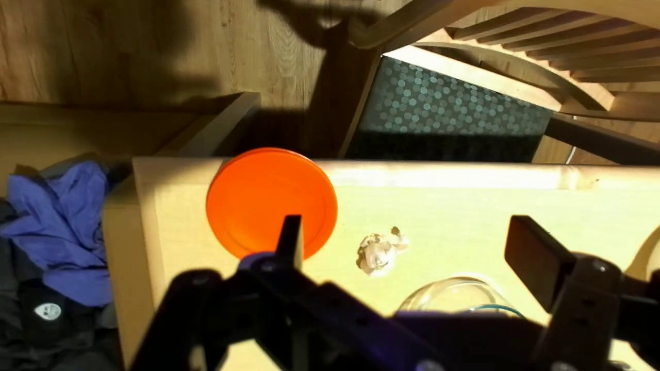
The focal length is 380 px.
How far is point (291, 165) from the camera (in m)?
0.437
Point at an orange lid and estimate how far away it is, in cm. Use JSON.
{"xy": [271, 184], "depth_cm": 44.4}
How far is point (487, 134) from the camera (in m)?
0.800
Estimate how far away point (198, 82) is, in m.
1.148
